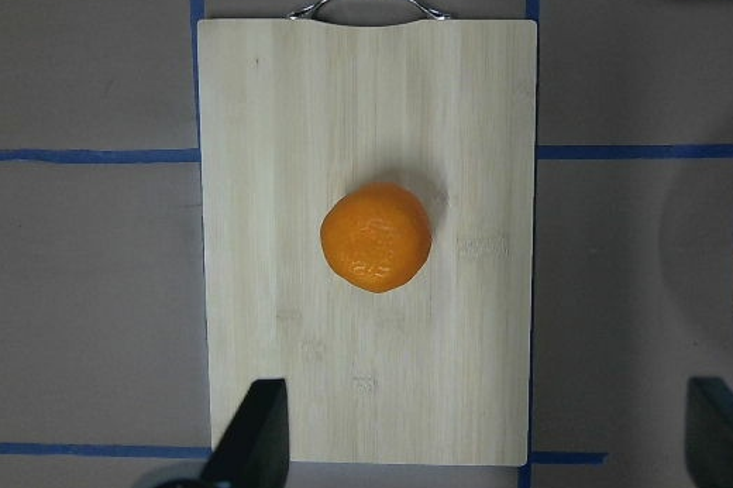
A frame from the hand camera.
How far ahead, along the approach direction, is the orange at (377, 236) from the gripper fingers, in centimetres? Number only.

24.7

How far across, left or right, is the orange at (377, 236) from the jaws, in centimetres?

4.8 left

